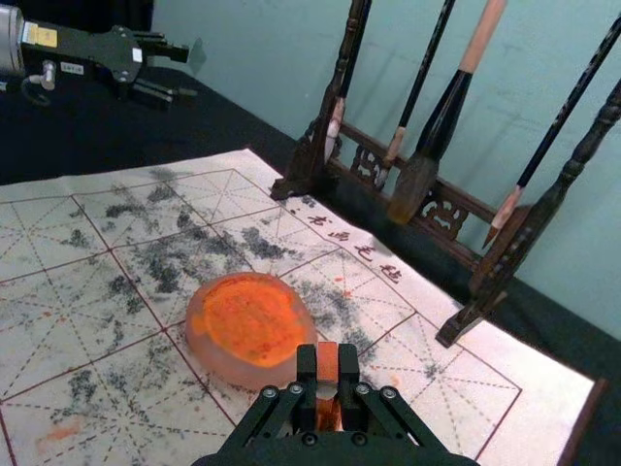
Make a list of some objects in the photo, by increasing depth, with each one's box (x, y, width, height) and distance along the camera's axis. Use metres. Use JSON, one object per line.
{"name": "orange round dish", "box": [186, 273, 131, 116], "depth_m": 0.275}
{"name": "calligraphy brush", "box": [388, 0, 119, 224], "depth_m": 0.335}
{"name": "dark wooden brush stand", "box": [272, 0, 349, 348], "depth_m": 0.356}
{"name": "calligraphy brush", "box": [324, 0, 48, 162], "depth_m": 0.411}

